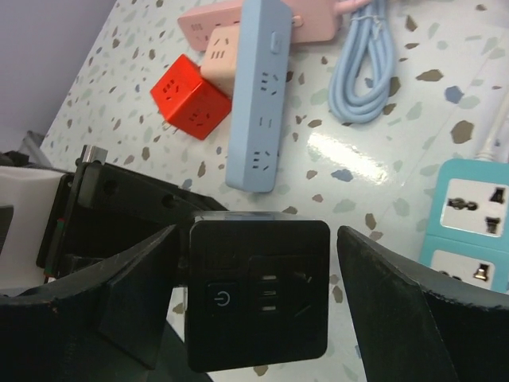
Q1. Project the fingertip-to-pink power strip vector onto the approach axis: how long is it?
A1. 0.223 meters

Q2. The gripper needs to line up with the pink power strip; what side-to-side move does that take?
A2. 0.052 meters to the right

